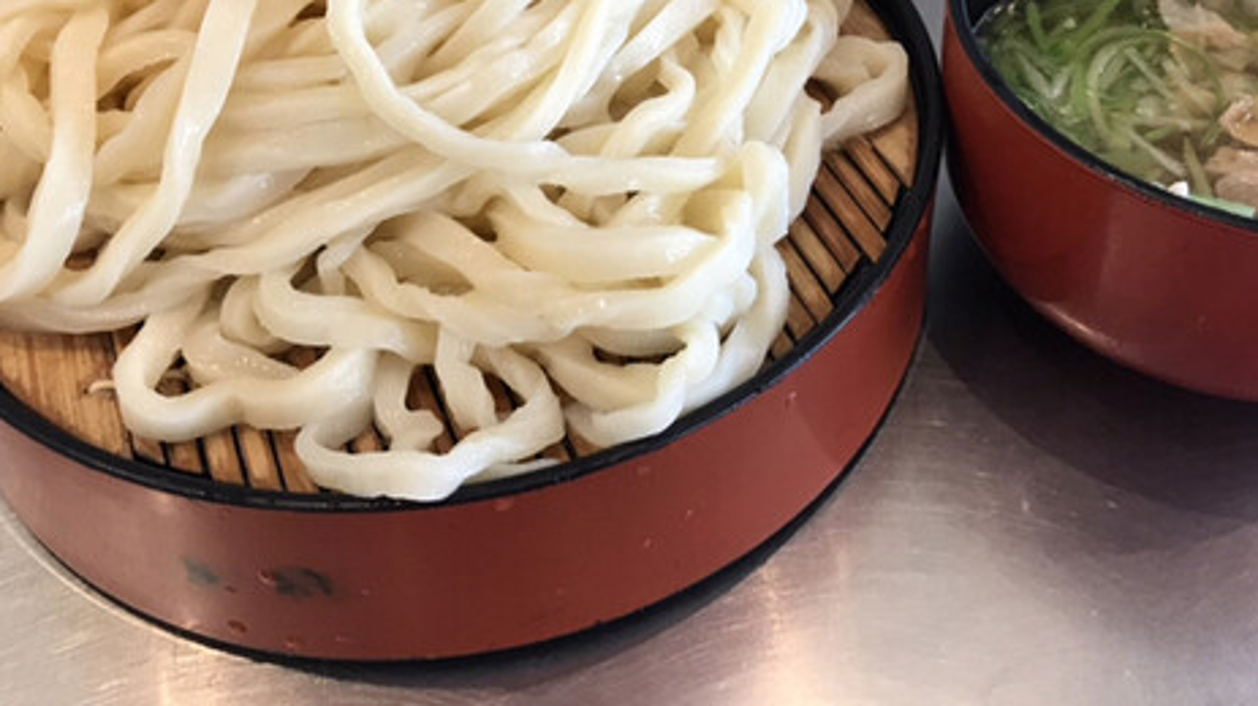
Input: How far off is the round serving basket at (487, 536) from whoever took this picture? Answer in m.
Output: 0.526
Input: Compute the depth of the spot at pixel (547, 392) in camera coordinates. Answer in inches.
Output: 21.3
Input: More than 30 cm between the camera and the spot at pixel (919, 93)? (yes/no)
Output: yes
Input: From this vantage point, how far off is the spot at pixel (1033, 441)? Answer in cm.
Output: 59.7
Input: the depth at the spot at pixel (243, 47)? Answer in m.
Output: 0.559
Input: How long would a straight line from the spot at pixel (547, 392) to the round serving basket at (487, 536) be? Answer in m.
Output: 0.035
